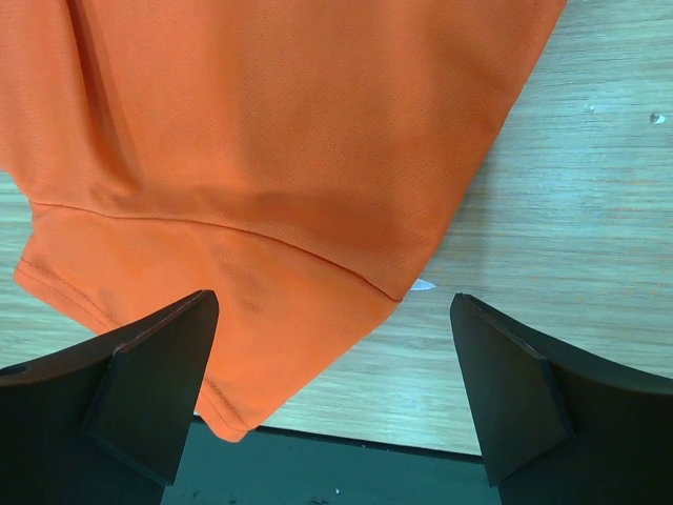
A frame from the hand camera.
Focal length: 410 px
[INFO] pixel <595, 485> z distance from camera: 70mm
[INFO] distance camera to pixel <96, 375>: 77mm
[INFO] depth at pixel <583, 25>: 132mm
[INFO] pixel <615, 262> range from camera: 156mm
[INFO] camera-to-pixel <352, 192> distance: 168mm
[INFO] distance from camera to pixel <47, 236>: 215mm
